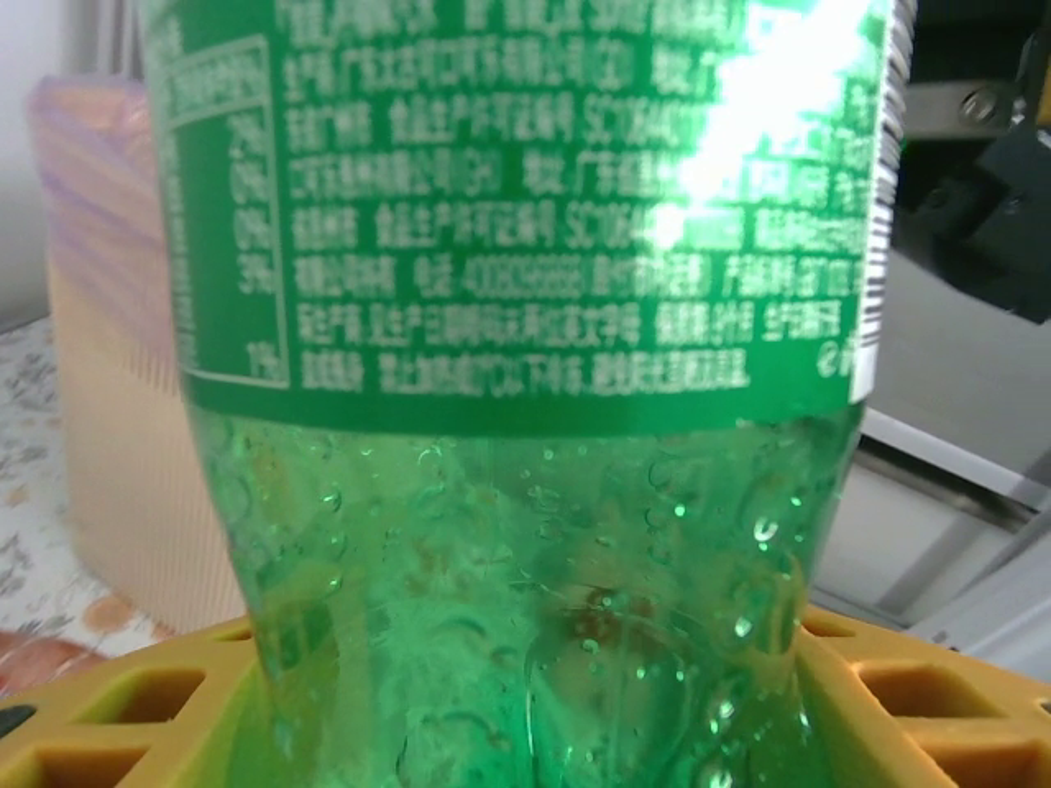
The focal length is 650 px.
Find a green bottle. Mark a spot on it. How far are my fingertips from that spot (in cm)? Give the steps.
Where the fingertips would meet: pixel (531, 635), depth: about 9.3 cm
Green bottle: pixel (531, 266), depth: about 5.0 cm
Ahead = object depth - fingertip depth = 5.0 - 9.3 = -4.3 cm
Right of the fingertips: about -0.1 cm
Down from the fingertips: about -4.5 cm
Distance = sqrt(ahead^2 + right^2 + down^2) = sqrt((-4.3)^2 + (-0.1)^2 + (-4.5)^2) = 6.2 cm
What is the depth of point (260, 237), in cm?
5.6
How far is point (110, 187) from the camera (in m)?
0.285
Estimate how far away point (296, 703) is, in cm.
6.3
